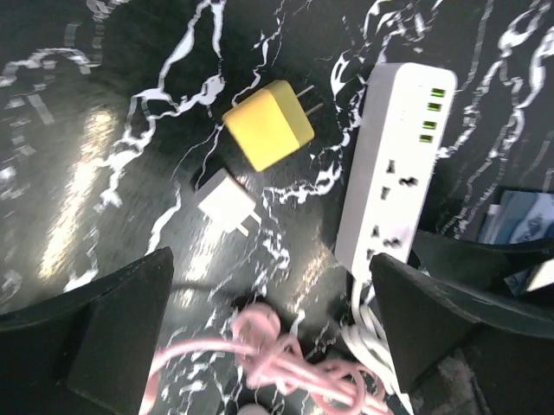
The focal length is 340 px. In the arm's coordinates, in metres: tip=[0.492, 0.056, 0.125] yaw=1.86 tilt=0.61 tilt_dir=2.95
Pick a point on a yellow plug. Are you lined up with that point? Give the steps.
Yellow plug: at (268, 124)
Spot straight below the gripper: (238, 203)
Gap right in the picture ≈ 0.019 m
Gap up in the picture ≈ 0.049 m
Picture right, in the arm's axes = (cos(yaw), sin(yaw)) = (cos(1.86), sin(1.86)) = (-0.285, 0.958)
Picture up, in the arm's axes = (-sin(yaw), cos(yaw)) = (-0.958, -0.285)
Move = gap right * picture right + gap up * picture up = 0.019 * (-0.285, 0.958) + 0.049 * (-0.958, -0.285) = (-0.052, 0.004) m
New position = tip + move = (0.492, 0.056) + (-0.052, 0.004) = (0.440, 0.060) m
Distance to move = sqrt((-0.052)^2 + 0.004^2) = 0.052 m
Lined up (within 0.02 m)? 0.052 >= 0.02, so no
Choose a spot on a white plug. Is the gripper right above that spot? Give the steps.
White plug: at (222, 199)
Spot straight below the gripper: (238, 203)
Gap right in the picture ≈ -0.011 m
Gap up in the picture ≈ 0.003 m
Picture right, in the arm's axes = (cos(yaw), sin(yaw)) = (cos(1.86), sin(1.86)) = (-0.285, 0.958)
Picture up, in the arm's axes = (-sin(yaw), cos(yaw)) = (-0.958, -0.285)
Move = gap right * picture right + gap up * picture up = -0.011 * (-0.285, 0.958) + 0.003 * (-0.958, -0.285) = (0.000, -0.011) m
New position = tip + move = (0.492, 0.056) + (0.000, -0.011) = (0.492, 0.045) m
Distance to move = sqrt(0.000^2 + (-0.011)^2) = 0.011 m
Lined up (within 0.02 m)? 0.011 < 0.02, so yes
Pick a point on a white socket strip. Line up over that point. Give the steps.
White socket strip: at (410, 95)
Spot straight below the gripper: (238, 203)
Gap right in the picture ≈ 0.112 m
Gap up in the picture ≈ 0.067 m
Picture right, in the arm's axes = (cos(yaw), sin(yaw)) = (cos(1.86), sin(1.86)) = (-0.285, 0.958)
Picture up, in the arm's axes = (-sin(yaw), cos(yaw)) = (-0.958, -0.285)
Move = gap right * picture right + gap up * picture up = 0.112 * (-0.285, 0.958) + 0.067 * (-0.958, -0.285) = (-0.096, 0.088) m
New position = tip + move = (0.492, 0.056) + (-0.096, 0.088) = (0.396, 0.144) m
Distance to move = sqrt((-0.096)^2 + 0.088^2) = 0.130 m
Lined up before moving (within 0.02 m)? 0.130 >= 0.02, so no
